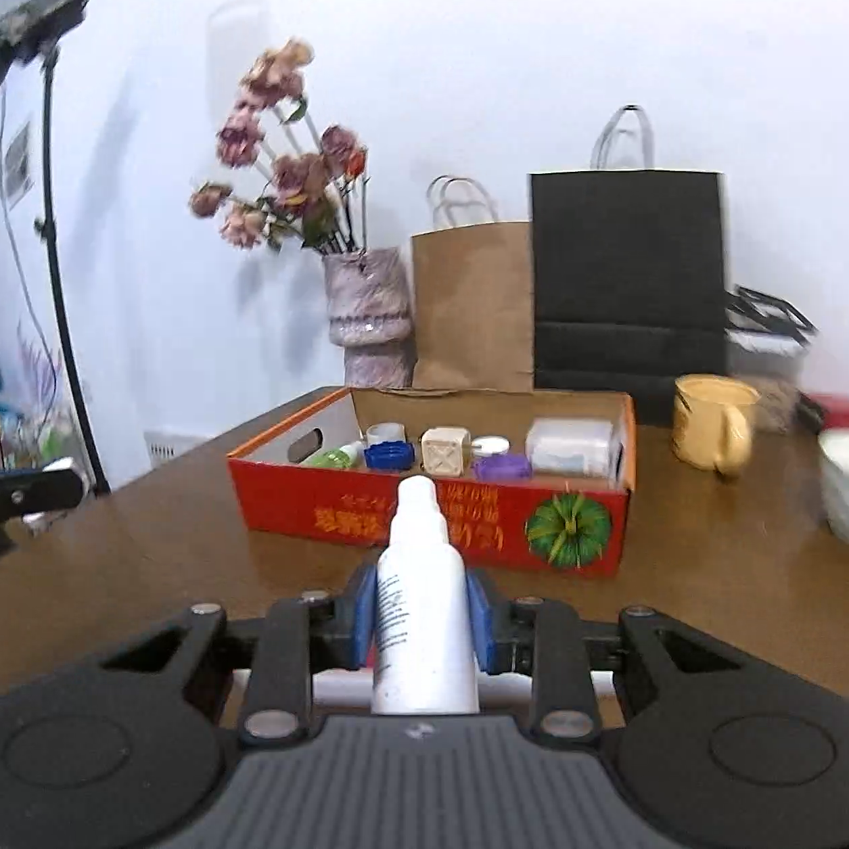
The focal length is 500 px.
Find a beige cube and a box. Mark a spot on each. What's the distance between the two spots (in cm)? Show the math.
Beige cube: at (445, 452), depth ≈ 50.3 cm
Box: at (354, 511), depth ≈ 38.3 cm
Difference across the image ≈ 8.8 cm
Depth difference = 50.3 - 38.3 = 12.0 cm
Total distance = √(difference across the image² + depth difference²) = √(8.8² + 12.0²) = 14.9 cm
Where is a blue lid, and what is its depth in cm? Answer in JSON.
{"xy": [389, 454], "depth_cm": 53.5}
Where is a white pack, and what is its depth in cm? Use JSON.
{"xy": [568, 445], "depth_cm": 47.6}
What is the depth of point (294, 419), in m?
0.508
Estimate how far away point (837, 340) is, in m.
0.528
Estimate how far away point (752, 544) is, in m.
0.341
